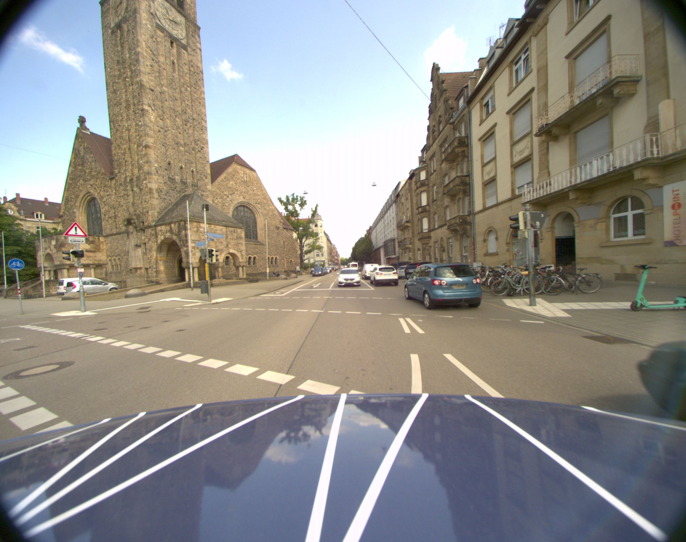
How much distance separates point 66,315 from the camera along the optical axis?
12.2 metres

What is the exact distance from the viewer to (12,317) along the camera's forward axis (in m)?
12.7

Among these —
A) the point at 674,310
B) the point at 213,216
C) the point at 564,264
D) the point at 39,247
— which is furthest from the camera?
the point at 39,247

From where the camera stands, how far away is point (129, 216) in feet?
88.0

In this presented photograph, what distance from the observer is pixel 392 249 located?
2281 inches

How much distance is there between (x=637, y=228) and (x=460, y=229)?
1133cm

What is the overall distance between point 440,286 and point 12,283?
5577cm

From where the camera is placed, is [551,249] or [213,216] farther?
[213,216]

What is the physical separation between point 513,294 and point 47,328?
59.1 ft

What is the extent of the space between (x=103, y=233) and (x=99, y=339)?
115 ft

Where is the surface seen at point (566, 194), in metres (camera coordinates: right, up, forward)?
(10.75, 3.82, 11.67)

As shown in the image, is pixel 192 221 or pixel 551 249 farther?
pixel 192 221

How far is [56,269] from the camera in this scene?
29.2 meters

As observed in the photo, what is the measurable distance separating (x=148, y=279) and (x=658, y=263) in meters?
37.0

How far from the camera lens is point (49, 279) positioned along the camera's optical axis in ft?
94.4

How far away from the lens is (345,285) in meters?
18.9

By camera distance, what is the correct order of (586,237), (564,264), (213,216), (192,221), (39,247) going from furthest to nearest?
1. (39,247)
2. (213,216)
3. (192,221)
4. (564,264)
5. (586,237)

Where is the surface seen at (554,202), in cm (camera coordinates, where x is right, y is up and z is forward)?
(1157, 391, 1329)

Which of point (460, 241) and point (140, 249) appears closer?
point (460, 241)

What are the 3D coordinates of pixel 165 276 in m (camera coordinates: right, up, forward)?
(-19.29, -0.31, 25.90)

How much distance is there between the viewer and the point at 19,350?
6081mm

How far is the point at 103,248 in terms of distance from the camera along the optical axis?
1153 inches

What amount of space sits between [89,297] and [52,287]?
10210 millimetres
